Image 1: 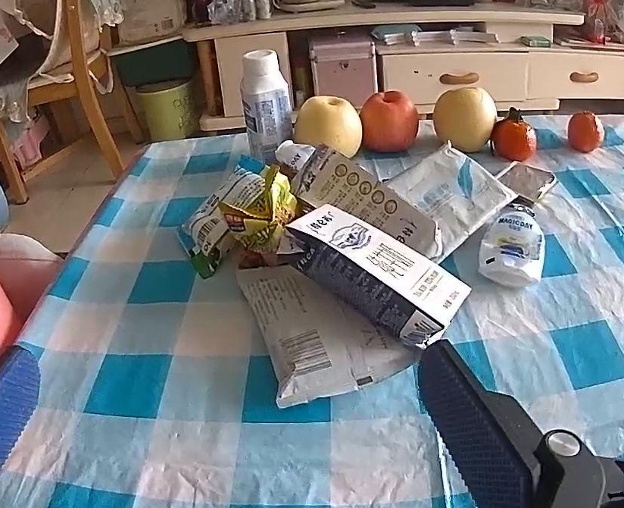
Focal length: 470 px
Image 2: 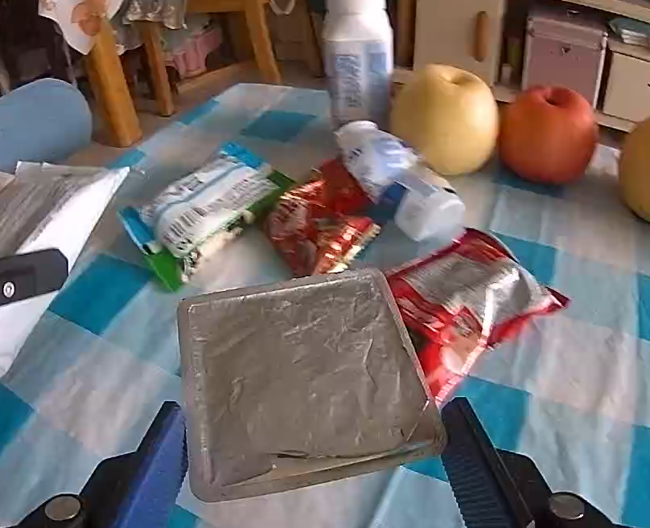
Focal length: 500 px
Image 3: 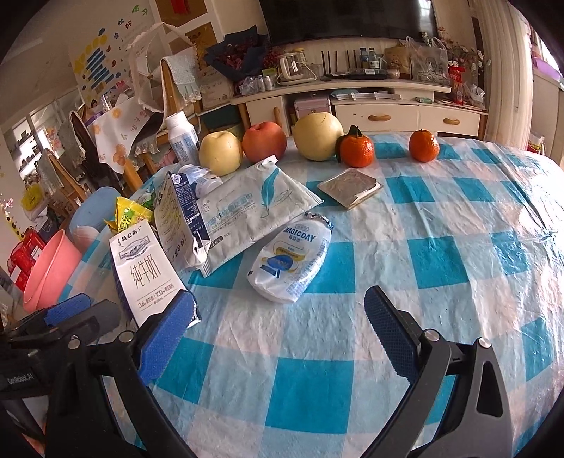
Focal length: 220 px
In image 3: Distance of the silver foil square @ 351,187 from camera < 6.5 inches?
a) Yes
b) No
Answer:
b) No
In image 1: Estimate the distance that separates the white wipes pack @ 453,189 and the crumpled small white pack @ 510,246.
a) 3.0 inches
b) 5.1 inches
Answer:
a) 3.0 inches
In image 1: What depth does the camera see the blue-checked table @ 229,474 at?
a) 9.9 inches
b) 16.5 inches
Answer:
a) 9.9 inches
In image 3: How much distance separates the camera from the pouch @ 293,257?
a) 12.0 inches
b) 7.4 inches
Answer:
b) 7.4 inches
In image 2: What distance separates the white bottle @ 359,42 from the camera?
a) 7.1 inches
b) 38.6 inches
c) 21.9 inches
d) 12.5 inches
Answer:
d) 12.5 inches
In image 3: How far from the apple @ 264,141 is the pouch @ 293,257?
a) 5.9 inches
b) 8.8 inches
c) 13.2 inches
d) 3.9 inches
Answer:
b) 8.8 inches
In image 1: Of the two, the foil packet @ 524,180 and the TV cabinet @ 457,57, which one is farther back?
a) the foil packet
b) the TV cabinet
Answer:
b) the TV cabinet
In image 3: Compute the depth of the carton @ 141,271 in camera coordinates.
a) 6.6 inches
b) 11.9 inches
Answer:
a) 6.6 inches
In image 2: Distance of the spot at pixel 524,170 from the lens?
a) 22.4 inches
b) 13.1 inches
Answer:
b) 13.1 inches
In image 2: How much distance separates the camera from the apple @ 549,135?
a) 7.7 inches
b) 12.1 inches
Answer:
b) 12.1 inches
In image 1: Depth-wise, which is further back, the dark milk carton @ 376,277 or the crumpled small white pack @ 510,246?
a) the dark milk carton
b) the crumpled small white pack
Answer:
b) the crumpled small white pack
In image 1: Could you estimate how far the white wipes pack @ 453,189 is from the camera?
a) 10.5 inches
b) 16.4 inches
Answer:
b) 16.4 inches
